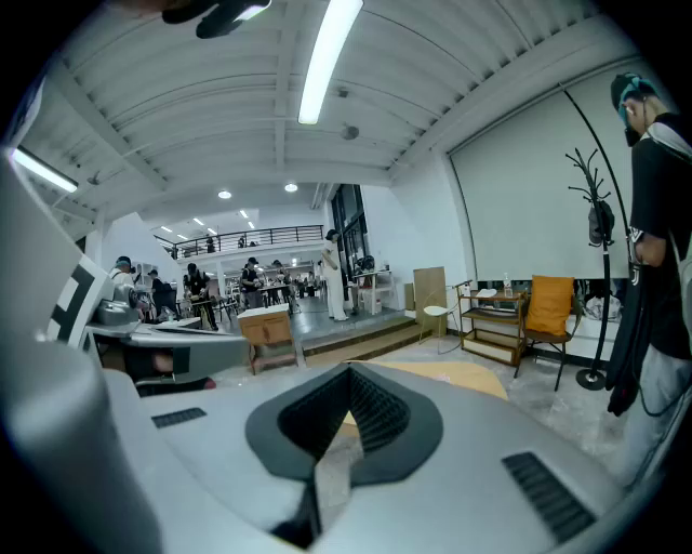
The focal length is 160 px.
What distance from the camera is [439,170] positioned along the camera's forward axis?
1.82 metres

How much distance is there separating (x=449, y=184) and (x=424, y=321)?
6.649ft

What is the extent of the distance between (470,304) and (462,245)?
744 millimetres

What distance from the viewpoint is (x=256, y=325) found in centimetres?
171.9

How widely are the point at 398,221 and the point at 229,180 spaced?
2805mm

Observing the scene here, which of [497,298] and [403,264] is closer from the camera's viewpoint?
[497,298]

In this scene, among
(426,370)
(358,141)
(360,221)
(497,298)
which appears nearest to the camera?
(426,370)

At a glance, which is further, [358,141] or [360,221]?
[360,221]

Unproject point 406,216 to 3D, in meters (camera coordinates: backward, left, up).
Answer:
(-2.645, -1.000, 1.115)

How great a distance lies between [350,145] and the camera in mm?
1955

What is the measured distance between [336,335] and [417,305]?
4.654 feet

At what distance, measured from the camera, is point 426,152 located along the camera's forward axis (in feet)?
6.28

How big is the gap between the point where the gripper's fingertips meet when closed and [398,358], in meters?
1.98

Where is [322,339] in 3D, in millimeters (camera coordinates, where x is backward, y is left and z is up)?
(-2237, 369, -833)

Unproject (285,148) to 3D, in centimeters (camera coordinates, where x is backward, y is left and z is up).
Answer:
(-176.9, 84.7, 178.9)

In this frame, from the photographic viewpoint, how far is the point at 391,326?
2.41 metres

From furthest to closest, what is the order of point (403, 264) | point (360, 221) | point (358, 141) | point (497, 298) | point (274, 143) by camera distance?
point (360, 221) > point (403, 264) > point (358, 141) > point (274, 143) > point (497, 298)

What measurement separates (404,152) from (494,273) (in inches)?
89.13

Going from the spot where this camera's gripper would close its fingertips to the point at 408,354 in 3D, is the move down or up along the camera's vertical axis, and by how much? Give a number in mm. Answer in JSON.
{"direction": "down", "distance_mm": 845}

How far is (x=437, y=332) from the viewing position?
2.19 metres

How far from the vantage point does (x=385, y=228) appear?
3258 mm

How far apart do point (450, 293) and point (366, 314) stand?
1475 millimetres

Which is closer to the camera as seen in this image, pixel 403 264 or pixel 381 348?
pixel 381 348

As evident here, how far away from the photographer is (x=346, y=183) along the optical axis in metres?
2.55

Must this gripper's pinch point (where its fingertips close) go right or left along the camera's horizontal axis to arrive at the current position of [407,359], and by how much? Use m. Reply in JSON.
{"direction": "right", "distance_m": 0.682}

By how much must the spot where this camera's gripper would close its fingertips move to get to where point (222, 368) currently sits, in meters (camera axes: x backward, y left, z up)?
(0.003, 0.096, -0.018)

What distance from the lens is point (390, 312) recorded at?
2.88 meters
